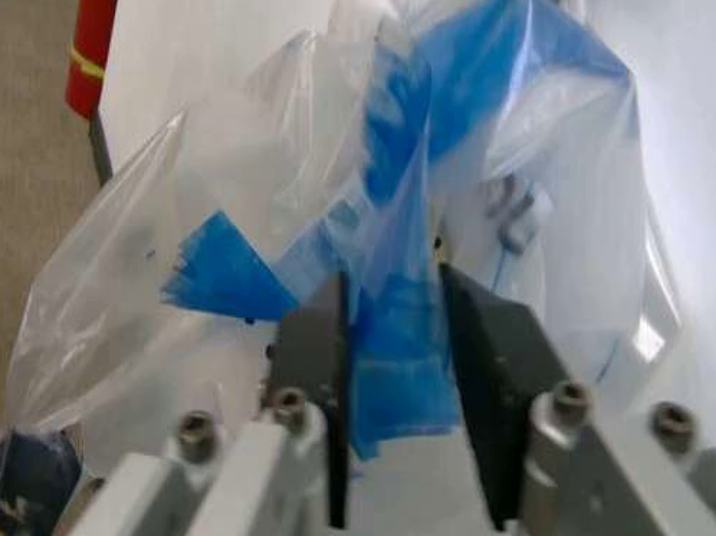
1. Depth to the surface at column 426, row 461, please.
Approx. 28.5 centimeters.
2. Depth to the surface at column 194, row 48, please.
Approx. 59.8 centimeters.
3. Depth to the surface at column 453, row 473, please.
Approx. 27.2 centimeters.
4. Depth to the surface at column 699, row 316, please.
Approx. 20.0 centimeters.
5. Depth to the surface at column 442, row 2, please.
Approx. 29.5 centimeters.
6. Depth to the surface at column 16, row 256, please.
Approx. 68.7 centimeters.
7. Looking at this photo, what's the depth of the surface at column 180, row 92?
Approx. 62.9 centimeters.
